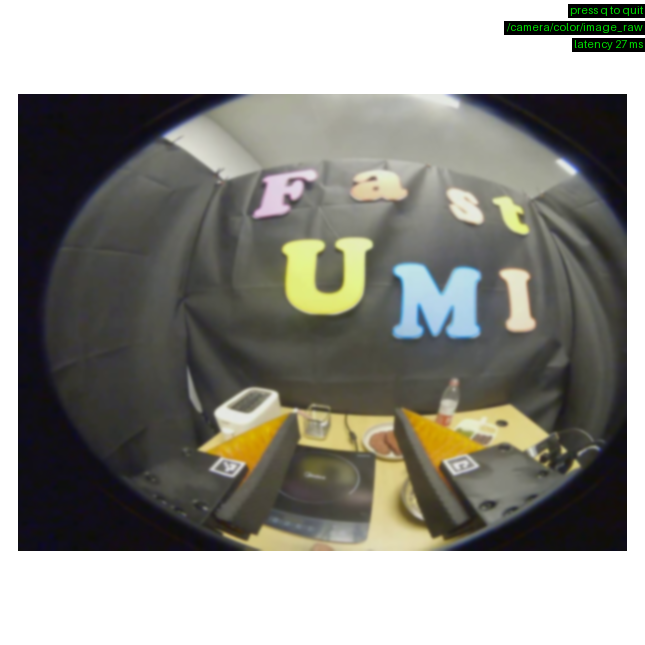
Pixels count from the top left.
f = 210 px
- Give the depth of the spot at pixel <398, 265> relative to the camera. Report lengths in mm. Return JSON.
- {"answer_mm": 633}
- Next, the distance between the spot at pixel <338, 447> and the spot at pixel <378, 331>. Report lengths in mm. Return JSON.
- {"answer_mm": 457}
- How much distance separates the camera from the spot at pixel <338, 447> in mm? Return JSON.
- {"answer_mm": 512}
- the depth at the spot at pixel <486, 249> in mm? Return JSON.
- {"answer_mm": 533}
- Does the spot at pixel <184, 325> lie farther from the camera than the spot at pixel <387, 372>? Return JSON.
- {"answer": true}
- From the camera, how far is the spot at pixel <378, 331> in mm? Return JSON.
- {"answer_mm": 673}
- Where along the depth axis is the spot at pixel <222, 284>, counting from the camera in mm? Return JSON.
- {"answer_mm": 792}
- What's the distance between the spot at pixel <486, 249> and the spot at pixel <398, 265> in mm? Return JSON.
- {"answer_mm": 380}
